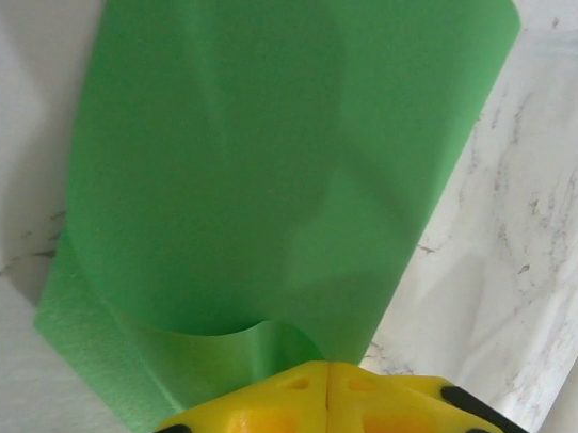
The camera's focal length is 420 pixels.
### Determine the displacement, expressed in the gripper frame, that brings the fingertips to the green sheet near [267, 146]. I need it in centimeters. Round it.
1 to the left; 5 up; 1 forward

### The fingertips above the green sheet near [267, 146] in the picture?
no

